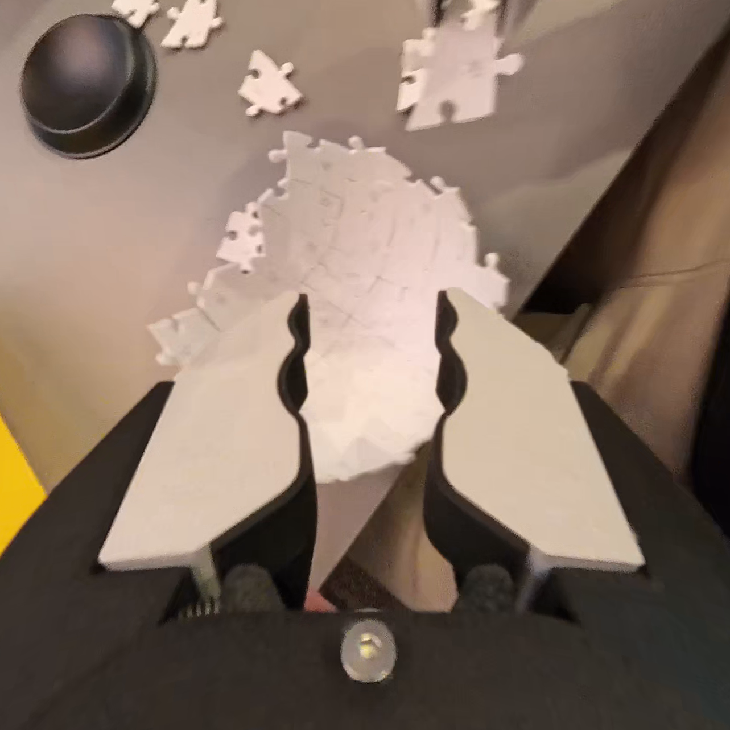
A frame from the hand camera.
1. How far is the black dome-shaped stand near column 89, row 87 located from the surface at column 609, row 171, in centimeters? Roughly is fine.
28 centimeters
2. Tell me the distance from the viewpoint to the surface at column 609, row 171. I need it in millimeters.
204 millimeters
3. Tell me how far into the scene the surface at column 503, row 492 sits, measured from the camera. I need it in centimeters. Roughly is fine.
7 centimeters
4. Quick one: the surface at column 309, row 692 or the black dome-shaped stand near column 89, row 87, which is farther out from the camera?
the black dome-shaped stand near column 89, row 87
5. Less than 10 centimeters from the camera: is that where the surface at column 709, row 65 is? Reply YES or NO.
NO
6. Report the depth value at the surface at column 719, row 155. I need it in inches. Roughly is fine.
8 inches
